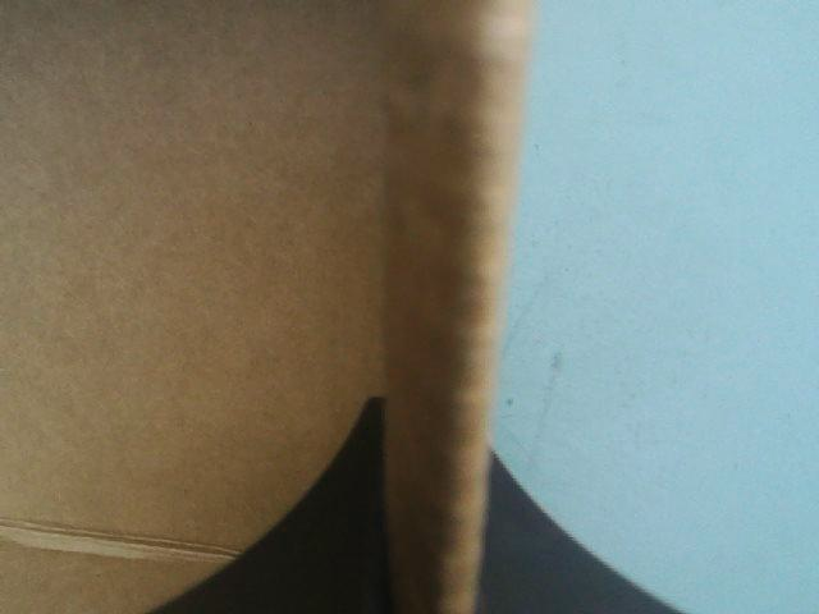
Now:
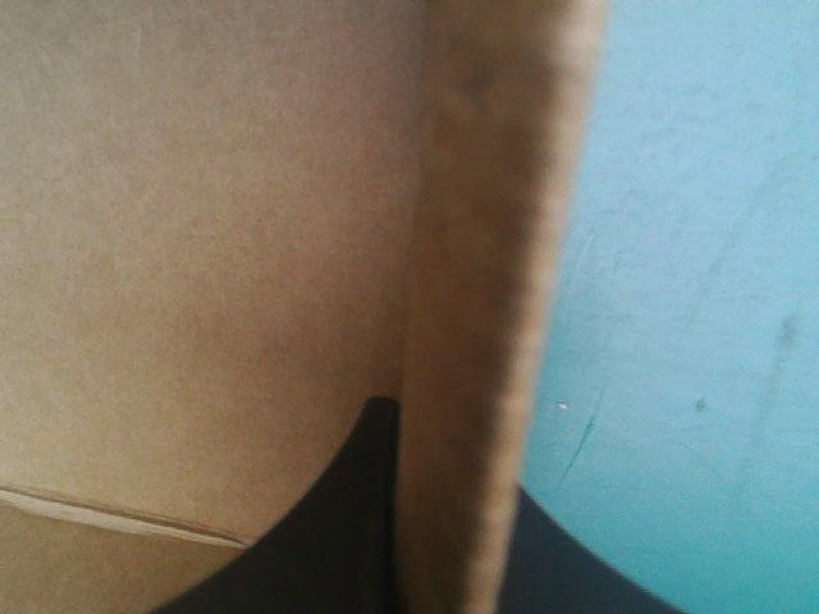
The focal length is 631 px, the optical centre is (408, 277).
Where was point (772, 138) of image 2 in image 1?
[542, 255]
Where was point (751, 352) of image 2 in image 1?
[536, 364]
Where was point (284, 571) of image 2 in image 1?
on the gripper
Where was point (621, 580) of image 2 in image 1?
on the gripper
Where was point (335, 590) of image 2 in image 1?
on the gripper
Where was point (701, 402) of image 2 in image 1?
[510, 392]
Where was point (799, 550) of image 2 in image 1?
[570, 484]
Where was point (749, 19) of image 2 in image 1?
[529, 199]
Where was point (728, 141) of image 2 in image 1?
[520, 255]
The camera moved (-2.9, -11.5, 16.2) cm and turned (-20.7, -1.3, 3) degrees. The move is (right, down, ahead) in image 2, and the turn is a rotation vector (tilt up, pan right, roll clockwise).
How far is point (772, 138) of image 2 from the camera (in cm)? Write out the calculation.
In image 1: (542, 255)
Lens distortion: small
Corrected for the turn = (542, 255) rotated by (20.7, 1.3, -3) degrees = (562, 4)
Disparity in x = 562 - 772 = -210 px
Pixels from centre = 562 - 408 = 154 px
Depth = (focal length · move right - pixels from centre · move ahead) / disparity = (631 · (-2.9) - 154 · 16.2) / (-210) = (-1829.9 - 2494.8) / (-210) = -4324.7 / (-210) = 20.6 cm
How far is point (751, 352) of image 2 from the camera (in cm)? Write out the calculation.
In image 1: (536, 364)
Lens distortion: small
Corrected for the turn = (536, 364) rotated by (20.7, 1.3, -3) degrees = (552, 126)
Disparity in y = 126 - 352 = -226 px
Pixels from centre = 126 - 277 = -151 px
Depth = (focal length · move down - pixels from centre · move ahead) / disparity = (631 · (-11.5) - (-151) · 16.2) / (-226) = (-7256.5 - (-2446.2)) / (-226) = -4810.3 / (-226) = 21.3 cm
